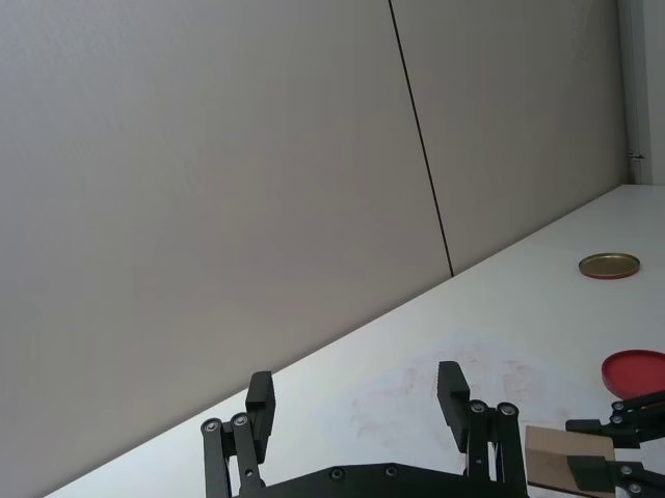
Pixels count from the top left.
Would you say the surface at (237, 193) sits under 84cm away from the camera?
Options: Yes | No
Yes
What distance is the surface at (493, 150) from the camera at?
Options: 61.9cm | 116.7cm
61.9cm
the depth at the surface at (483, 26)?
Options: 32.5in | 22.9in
22.9in
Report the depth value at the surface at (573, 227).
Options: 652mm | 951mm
652mm
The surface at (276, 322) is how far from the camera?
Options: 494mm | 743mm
494mm
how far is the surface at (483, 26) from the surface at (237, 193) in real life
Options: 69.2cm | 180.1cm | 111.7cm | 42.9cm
42.9cm
